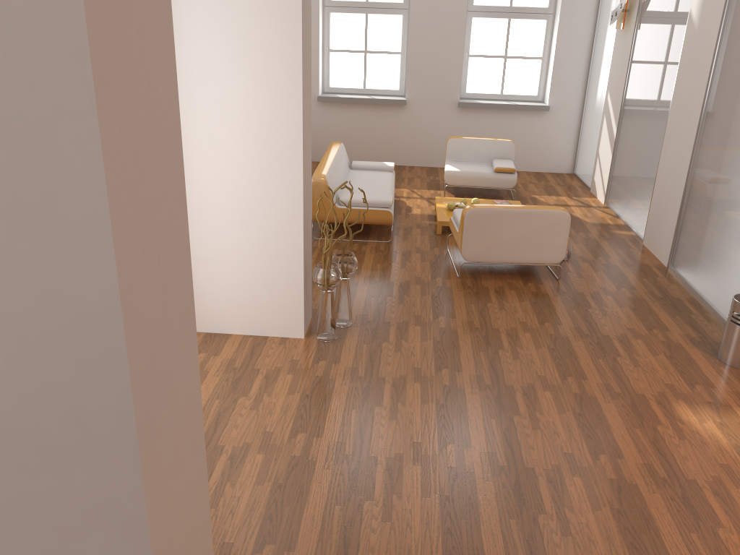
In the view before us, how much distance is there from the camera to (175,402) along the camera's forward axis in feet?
6.49

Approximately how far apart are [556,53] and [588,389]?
6670 mm

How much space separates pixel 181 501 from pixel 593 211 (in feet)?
22.5

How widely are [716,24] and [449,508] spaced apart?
4.71 m

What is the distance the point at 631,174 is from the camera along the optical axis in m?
7.27

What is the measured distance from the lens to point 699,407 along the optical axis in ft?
12.6

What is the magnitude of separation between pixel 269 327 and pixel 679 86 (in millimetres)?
4475

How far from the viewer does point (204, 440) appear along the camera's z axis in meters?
2.29

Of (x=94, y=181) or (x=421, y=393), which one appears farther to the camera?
(x=421, y=393)

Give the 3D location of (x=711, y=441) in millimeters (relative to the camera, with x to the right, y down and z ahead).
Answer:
(1878, 900, 3525)

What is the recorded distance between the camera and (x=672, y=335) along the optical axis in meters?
4.73

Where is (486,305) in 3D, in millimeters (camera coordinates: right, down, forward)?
(934, 223, 5130)

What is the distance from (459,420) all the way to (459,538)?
35.2 inches

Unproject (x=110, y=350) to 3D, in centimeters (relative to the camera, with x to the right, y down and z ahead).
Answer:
(-65, 18, 161)

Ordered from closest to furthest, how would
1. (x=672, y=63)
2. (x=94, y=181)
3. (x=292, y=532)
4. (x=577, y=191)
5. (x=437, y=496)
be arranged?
(x=94, y=181)
(x=292, y=532)
(x=437, y=496)
(x=672, y=63)
(x=577, y=191)

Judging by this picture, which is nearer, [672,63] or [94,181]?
[94,181]

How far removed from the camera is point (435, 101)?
9.59 meters

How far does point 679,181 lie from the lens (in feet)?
19.4

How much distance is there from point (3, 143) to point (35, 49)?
228mm

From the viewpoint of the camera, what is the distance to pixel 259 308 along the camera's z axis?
444cm

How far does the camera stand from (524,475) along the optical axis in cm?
320

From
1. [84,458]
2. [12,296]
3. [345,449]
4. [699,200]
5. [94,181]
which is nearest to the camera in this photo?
[94,181]
